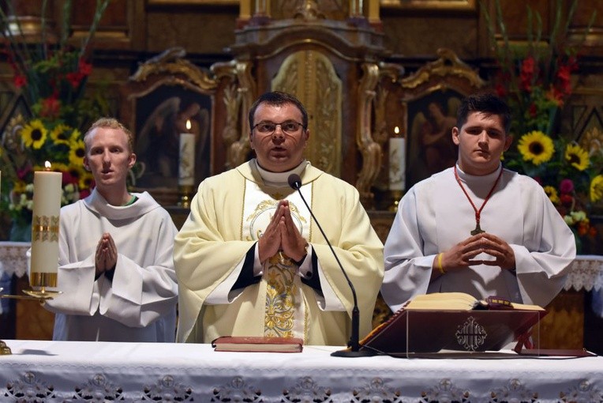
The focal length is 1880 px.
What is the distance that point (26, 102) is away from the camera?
14.5 meters

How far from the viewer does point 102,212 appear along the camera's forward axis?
9.06 meters

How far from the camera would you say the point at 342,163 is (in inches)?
535

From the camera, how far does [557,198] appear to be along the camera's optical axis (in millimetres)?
12438

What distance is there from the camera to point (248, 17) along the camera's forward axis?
13839mm

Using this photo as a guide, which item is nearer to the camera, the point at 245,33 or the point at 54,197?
the point at 54,197

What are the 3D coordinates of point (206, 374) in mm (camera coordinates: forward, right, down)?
(6157, -311, 566)

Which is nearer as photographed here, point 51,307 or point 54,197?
point 54,197

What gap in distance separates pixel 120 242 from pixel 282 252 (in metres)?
1.39

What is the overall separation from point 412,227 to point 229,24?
278 inches

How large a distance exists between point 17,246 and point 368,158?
2.79 metres

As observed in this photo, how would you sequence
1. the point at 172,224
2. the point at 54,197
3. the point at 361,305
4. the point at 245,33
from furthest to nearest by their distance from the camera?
the point at 245,33
the point at 172,224
the point at 361,305
the point at 54,197

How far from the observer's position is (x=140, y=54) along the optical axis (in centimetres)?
1503

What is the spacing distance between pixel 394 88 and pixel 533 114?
4.18ft

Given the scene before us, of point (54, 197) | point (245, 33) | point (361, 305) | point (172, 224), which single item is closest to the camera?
point (54, 197)

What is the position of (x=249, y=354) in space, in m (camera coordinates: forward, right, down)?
(6.50, -0.18, 0.53)

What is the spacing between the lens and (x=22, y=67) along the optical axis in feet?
48.2

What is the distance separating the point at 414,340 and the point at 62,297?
2.33 meters

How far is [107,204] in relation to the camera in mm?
9046

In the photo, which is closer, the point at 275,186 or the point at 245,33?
the point at 275,186

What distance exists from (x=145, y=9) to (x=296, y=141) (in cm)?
766

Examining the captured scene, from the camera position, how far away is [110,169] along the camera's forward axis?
348 inches

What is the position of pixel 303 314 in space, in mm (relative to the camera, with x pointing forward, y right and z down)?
(7974, 8, 479)
